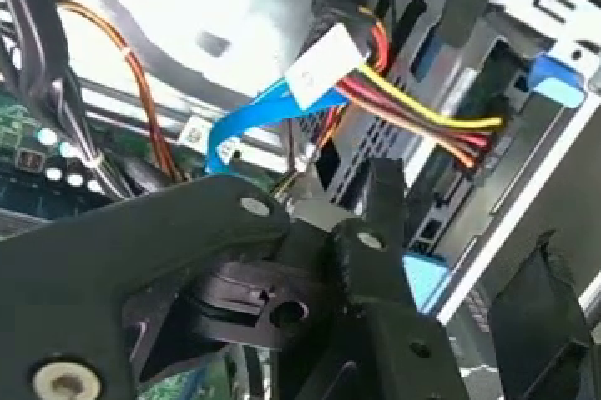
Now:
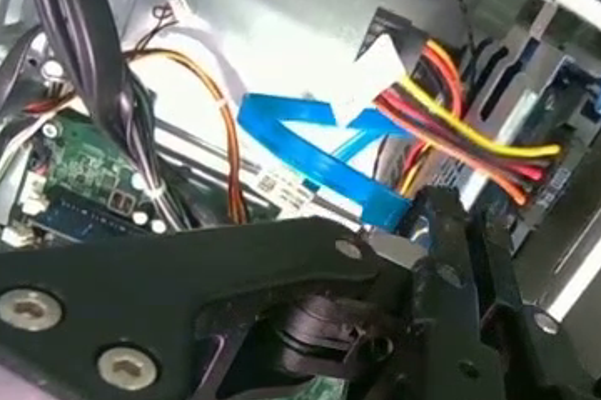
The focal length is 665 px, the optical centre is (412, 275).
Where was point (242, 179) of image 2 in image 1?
[161, 124]
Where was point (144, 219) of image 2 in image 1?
[58, 174]
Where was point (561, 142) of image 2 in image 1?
[501, 114]
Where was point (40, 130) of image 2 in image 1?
out of view
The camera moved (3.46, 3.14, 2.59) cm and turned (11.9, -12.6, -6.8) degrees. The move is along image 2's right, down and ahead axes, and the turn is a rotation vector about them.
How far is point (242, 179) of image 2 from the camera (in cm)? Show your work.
Same point in image 1: (161, 124)
Lens distortion: small
Without the rotation = (161, 124) rotated by (-11.9, 12.6, 6.8) degrees = (332, 251)
Shift in x = 332 - 242 = 90 px
Pixels from centre = 332 - 412 = -80 px
Depth = (focal length × move right - pixels from centre × move ahead) / shift = (665 × 3.46 - (-80) × 2.59) / 90 = (2300.9 - (-207.2)) / 90 = 2508.1 / 90 = 27.9 cm
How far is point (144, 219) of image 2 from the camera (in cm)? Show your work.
Same point in image 1: (58, 174)
Lens distortion: small
Without the rotation = (58, 174) rotated by (-11.9, 12.6, 6.8) degrees = (237, 287)
Shift in x = 237 - 144 = 93 px
Pixels from centre = 237 - 412 = -175 px
Depth = (focal length × move right - pixels from centre × move ahead) / shift = (665 × 3.46 - (-175) × 2.59) / 93 = (2300.9 - (-453.25)) / 93 = 2754.15 / 93 = 29.6 cm
